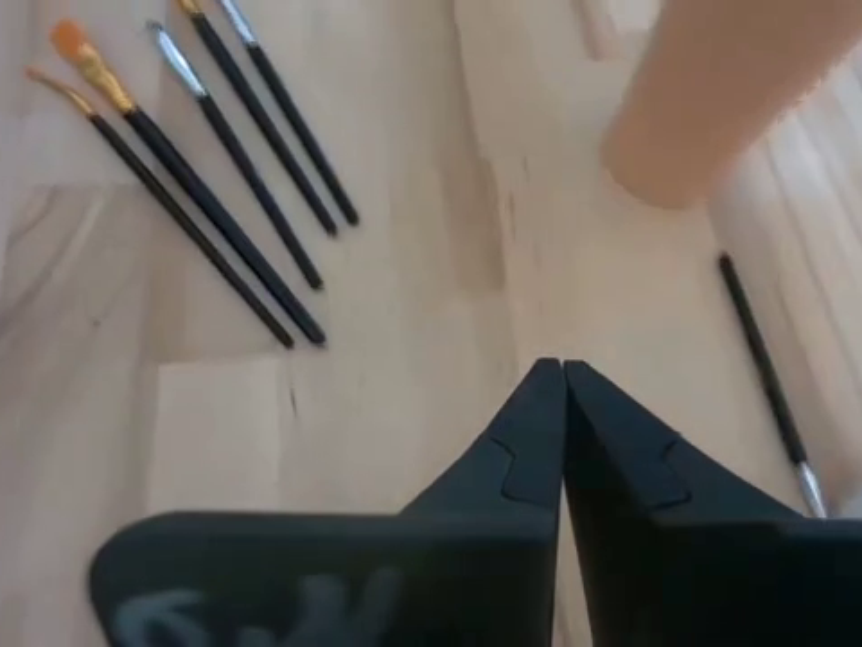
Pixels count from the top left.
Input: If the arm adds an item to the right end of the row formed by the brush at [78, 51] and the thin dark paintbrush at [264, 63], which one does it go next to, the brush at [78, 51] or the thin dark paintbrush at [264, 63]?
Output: the thin dark paintbrush
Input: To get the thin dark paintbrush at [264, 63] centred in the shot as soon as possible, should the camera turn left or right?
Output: left
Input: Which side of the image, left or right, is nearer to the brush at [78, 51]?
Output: left
